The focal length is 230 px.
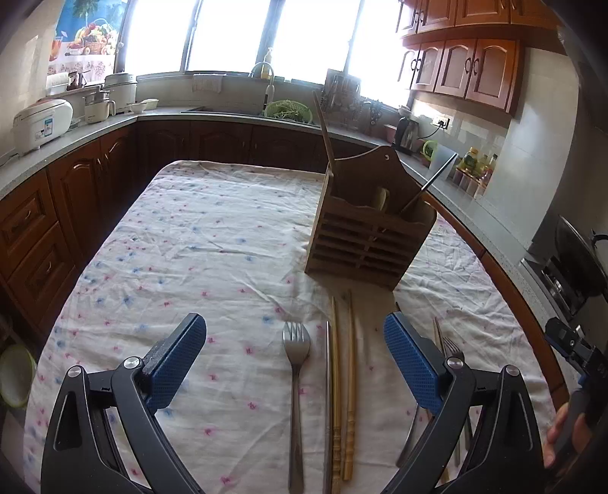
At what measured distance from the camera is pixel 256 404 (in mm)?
173

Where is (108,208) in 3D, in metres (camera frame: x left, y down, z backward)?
(0.962, -0.215, -0.940)

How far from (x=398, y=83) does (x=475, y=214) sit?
1.394m

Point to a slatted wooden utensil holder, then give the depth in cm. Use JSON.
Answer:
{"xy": [369, 236], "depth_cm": 28.2}

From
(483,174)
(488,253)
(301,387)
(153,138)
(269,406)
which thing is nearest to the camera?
(269,406)

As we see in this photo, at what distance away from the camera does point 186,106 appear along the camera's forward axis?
133.0cm

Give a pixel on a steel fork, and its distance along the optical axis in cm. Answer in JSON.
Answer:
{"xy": [296, 380], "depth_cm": 19.9}

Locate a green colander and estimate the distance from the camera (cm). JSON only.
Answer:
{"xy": [289, 110], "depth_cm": 131.3}

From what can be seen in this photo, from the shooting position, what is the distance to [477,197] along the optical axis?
818 millimetres

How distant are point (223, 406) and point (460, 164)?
1.482m

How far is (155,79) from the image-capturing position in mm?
1254

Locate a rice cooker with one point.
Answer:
(42, 122)

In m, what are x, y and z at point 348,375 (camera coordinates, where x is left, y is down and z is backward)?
(-0.057, 0.130, -0.212)

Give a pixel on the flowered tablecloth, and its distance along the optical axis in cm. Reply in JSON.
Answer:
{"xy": [213, 228], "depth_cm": 36.0}

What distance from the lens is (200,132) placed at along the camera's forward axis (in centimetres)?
109.8

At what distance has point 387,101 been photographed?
5.320 ft

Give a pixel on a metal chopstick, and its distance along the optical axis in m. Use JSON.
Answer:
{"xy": [328, 399], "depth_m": 0.188}

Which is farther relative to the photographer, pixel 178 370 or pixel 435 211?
pixel 435 211

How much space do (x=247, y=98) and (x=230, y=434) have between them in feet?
5.970

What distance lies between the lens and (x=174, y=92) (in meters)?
1.338

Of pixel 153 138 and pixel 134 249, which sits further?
pixel 153 138

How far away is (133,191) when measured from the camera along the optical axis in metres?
1.179

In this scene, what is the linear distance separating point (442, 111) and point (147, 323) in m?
1.990
